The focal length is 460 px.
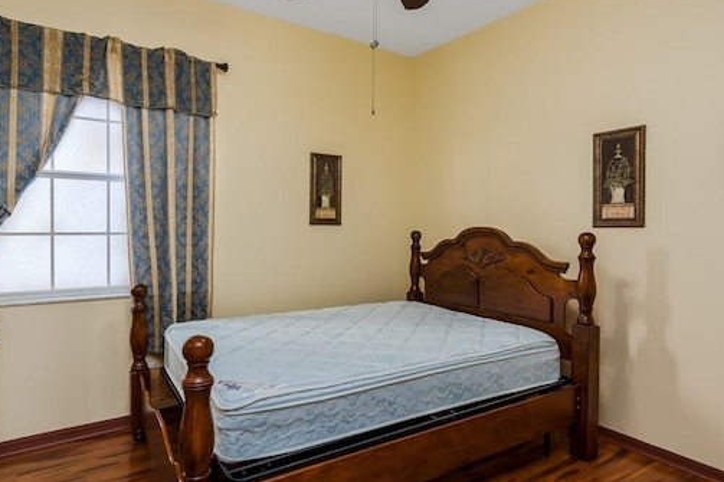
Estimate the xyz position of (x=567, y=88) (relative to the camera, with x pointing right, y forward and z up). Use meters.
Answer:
(1.34, 2.99, 0.99)

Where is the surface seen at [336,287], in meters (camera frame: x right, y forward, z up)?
(-0.22, 3.80, -0.38)

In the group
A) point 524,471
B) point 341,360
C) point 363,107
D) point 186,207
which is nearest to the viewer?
point 341,360

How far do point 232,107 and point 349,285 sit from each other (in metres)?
1.68

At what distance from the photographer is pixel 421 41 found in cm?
384

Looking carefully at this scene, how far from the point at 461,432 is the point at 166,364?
166 cm

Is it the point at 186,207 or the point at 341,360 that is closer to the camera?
the point at 341,360

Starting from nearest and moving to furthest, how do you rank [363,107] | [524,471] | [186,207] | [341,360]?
[341,360] < [524,471] < [186,207] < [363,107]

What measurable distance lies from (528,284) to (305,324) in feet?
4.59

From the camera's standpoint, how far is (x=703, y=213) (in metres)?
2.38

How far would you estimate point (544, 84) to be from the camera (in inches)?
123

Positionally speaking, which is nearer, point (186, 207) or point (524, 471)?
point (524, 471)

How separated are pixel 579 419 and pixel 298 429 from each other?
1.67 m

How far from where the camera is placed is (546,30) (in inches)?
123

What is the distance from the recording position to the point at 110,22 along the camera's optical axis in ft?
9.20

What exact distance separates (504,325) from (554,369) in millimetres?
362

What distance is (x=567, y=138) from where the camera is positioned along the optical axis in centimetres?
300

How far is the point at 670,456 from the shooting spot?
2.53m

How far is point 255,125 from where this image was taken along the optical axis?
11.0ft

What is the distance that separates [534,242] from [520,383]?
3.86 feet

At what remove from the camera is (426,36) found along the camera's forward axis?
375 cm

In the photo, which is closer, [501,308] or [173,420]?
[173,420]

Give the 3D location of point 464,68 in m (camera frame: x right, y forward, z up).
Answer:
(0.83, 3.72, 1.40)
